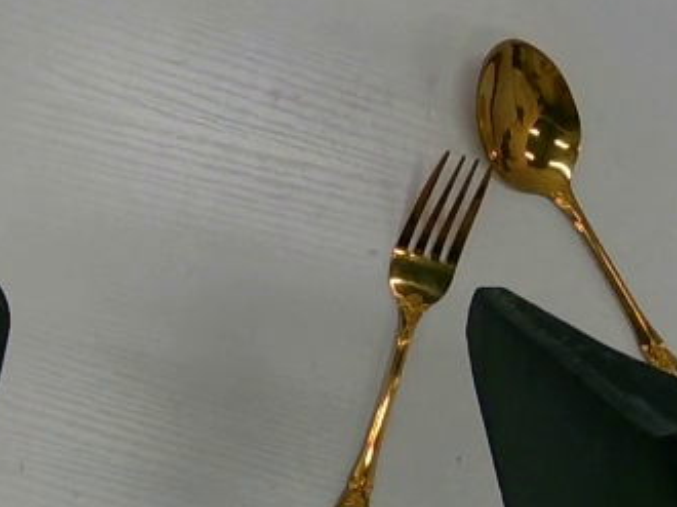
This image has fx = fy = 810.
Question: Using pixel coordinates with the origin at the top-left corner, does the gold spoon @ x=528, y=115 have a larger x value than the gold fork @ x=423, y=267?
Answer: yes

Question: If the gold fork @ x=423, y=267 were pulled directly toward the gold spoon @ x=528, y=115, would it move to the right or left in the image?
Answer: right

